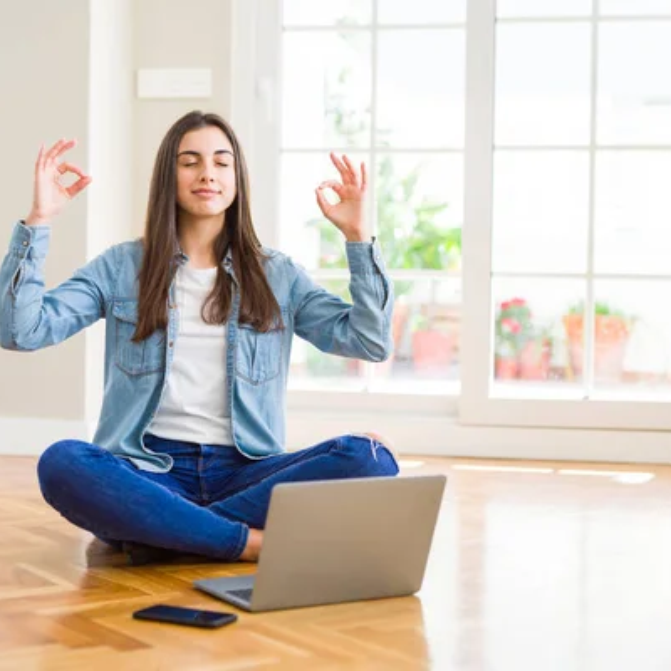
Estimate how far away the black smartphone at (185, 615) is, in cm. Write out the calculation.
Edges: (136, 610), (234, 622)
Actual size across the line of sight ≈ 15.7 cm
Size in the image = √((234 − 136)² + (622 − 610)²) = 99 px
Focal length ≈ 1400 px
Distance = focal length × actual size / size in the image = 1400 × 15.7 / 99 = 222.0 cm
